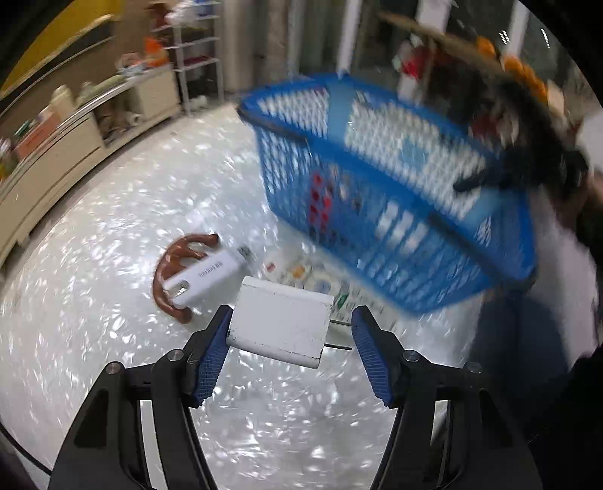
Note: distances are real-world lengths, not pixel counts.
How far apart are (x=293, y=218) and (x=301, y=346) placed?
0.174 metres

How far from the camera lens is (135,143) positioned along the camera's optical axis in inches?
44.19

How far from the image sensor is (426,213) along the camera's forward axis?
128 mm

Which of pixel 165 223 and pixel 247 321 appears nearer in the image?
pixel 247 321

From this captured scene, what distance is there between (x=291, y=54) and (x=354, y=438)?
91.81 inches

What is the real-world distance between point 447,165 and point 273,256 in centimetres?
24.2

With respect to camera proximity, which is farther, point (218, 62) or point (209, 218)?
point (218, 62)

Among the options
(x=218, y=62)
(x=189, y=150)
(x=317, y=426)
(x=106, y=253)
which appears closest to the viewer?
(x=317, y=426)

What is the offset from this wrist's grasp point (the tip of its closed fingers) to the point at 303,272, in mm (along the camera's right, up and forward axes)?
(7, 12, 109)

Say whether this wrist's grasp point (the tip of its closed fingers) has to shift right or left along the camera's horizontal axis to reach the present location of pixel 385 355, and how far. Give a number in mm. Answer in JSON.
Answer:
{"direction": "right", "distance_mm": 33}

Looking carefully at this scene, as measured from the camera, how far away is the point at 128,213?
26.4 cm

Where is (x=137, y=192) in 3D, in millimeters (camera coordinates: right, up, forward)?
(-245, 90, 286)

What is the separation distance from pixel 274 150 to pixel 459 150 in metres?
0.218

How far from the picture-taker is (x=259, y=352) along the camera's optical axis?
99 millimetres

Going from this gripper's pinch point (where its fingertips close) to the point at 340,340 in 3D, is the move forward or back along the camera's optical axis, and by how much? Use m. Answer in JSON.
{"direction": "forward", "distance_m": 0.073}

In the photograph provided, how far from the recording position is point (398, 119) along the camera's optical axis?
237 millimetres

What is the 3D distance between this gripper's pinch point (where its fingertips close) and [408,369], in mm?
76

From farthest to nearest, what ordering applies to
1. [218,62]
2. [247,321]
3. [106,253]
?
[218,62]
[106,253]
[247,321]

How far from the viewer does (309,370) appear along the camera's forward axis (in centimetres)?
18.6

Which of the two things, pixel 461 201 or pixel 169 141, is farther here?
pixel 169 141

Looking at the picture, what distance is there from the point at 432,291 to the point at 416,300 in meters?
0.025

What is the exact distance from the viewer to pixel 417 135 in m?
0.236

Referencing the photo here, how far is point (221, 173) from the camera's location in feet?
1.033

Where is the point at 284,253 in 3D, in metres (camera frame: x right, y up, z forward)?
(-0.013, -0.003, 0.250)

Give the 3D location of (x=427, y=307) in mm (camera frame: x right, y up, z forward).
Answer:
(127, -55, 194)

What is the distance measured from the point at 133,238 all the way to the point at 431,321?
0.372 metres

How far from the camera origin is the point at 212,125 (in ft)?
1.290
